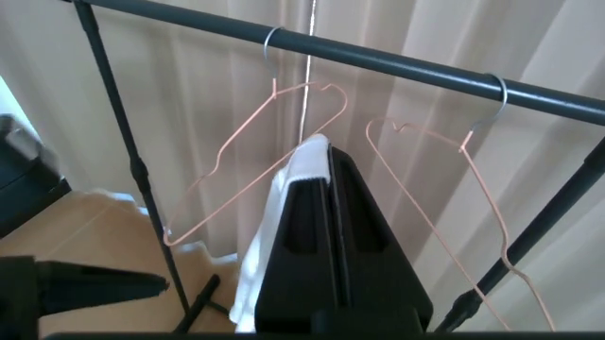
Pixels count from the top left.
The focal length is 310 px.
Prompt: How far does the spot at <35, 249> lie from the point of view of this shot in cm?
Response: By my estimate, the spot at <35, 249> is 148.2 cm from the camera.

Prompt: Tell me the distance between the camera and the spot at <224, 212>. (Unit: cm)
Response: The estimated depth of the spot at <224, 212> from the camera is 123.9 cm.

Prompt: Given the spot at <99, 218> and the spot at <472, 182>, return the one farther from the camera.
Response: Checking the spot at <99, 218> against the spot at <472, 182>, the farther from the camera turns out to be the spot at <99, 218>.

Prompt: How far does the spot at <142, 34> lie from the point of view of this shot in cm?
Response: Relative to the camera, the spot at <142, 34> sits at a depth of 86.8 cm.

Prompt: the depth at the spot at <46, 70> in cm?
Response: The spot at <46, 70> sits 115.9 cm from the camera.

